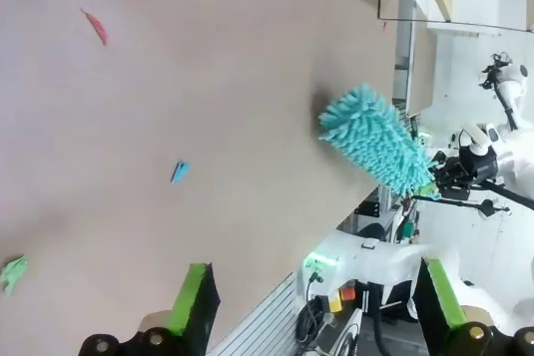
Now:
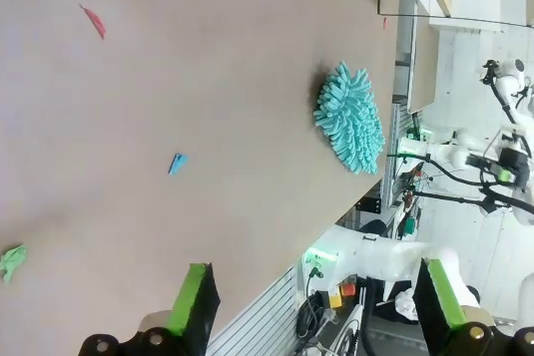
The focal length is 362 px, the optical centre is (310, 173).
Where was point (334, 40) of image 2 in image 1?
[335, 45]
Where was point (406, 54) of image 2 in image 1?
[405, 58]
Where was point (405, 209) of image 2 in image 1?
[404, 213]
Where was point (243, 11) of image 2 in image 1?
[245, 16]
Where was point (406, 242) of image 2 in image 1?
[405, 246]
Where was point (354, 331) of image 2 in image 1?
[354, 335]
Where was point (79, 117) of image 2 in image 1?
[80, 124]
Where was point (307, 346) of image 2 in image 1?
[306, 350]
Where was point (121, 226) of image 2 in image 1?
[123, 235]
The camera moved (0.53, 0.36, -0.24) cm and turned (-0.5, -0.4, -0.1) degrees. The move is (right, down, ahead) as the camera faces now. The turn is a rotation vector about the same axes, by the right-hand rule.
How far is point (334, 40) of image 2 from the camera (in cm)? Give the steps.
In image 1: (335, 45)
Lens distortion: too large to triangulate
Estimated depth: about 54.7 cm
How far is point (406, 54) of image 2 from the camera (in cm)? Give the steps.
In image 1: (405, 58)
Lens distortion: too large to triangulate
Estimated depth: about 176.2 cm
